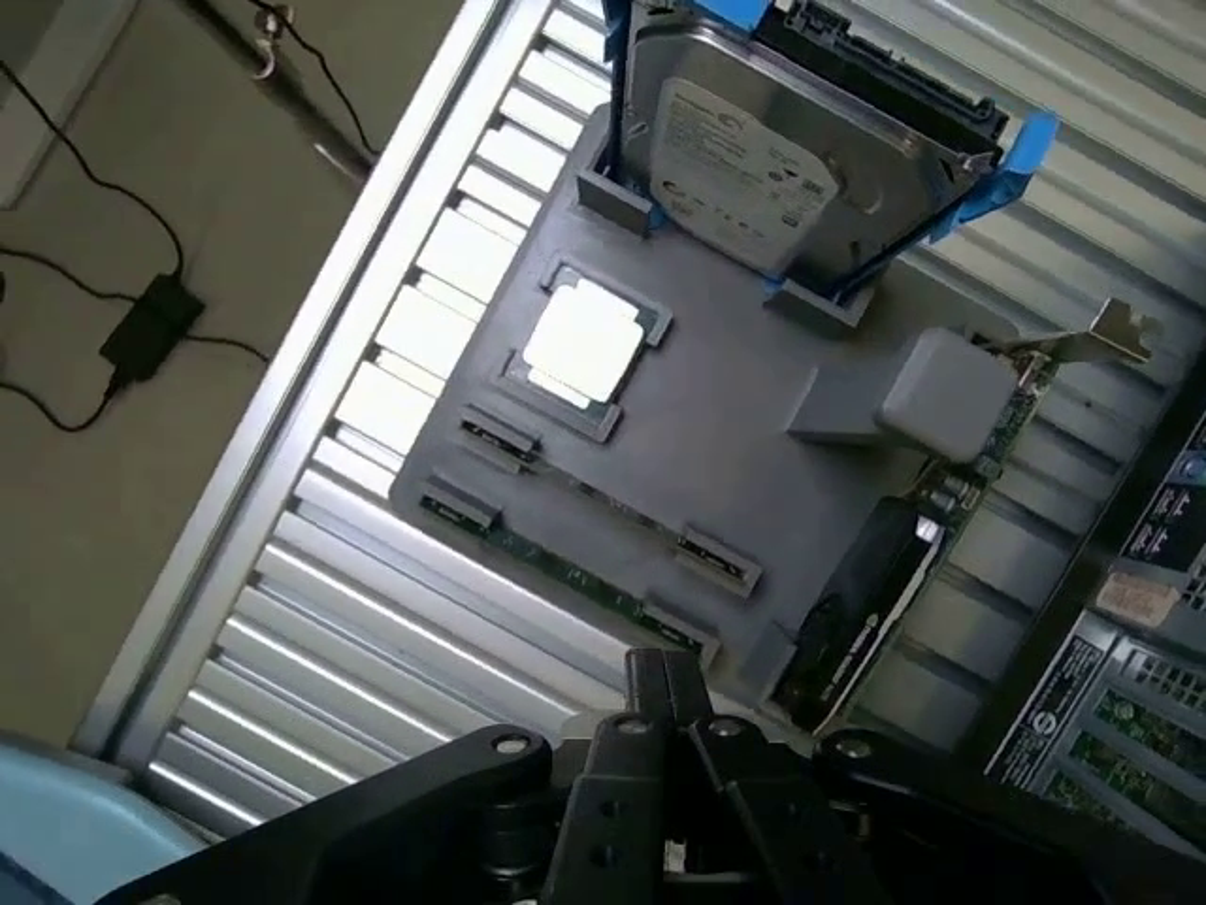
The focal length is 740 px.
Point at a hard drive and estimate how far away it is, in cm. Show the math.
Pixel: (784, 140)
Edges: (627, 47), (937, 222)
Span in the image = sqrt((937 - 627)^2 + (222 - 47)^2) = 356 px
True span: about 10.1 cm
Distance = focal length * true span / span in the image = 740 * 10.1 / 356 = 21.0 cm
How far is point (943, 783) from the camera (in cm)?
9.4
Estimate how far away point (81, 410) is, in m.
1.201
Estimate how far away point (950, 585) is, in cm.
34.1
